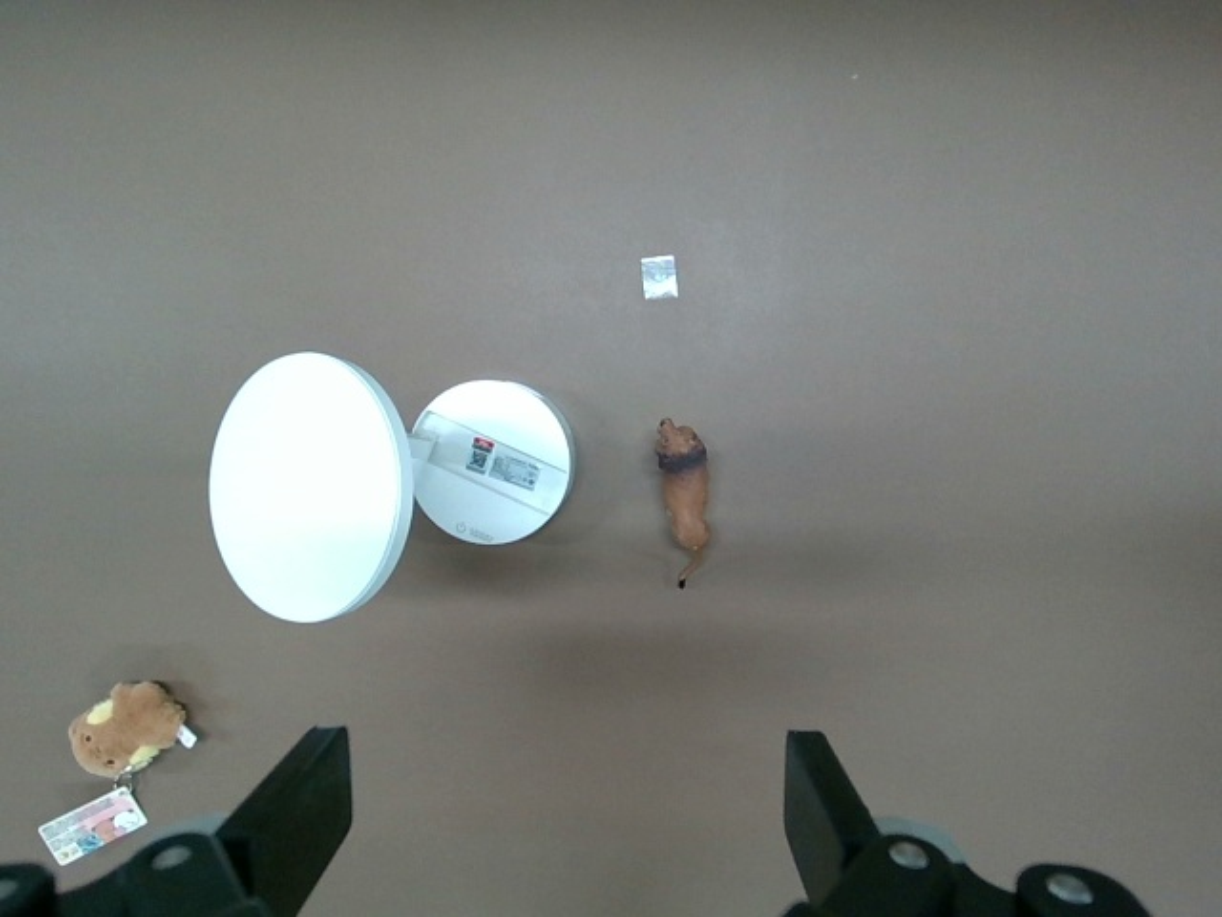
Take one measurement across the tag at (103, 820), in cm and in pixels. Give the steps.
Real size ≈ 7.9 cm
Edge pixels: (49, 847), (136, 804)
Size in pixels = √((136 − 49)² + (847 − 804)²) = 97 px
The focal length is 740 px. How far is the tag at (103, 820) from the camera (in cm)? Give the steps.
Depth = focal length × real size / size in pixels = 740 × 7.9 / 97 = 60.3 cm
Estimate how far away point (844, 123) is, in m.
0.518
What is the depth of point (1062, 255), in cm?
51.9
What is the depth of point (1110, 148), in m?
0.510
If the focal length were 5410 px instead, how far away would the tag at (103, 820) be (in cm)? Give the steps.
Depth = focal length × real size / size in pixels = 5410 × 7.9 / 97 = 440.6 cm
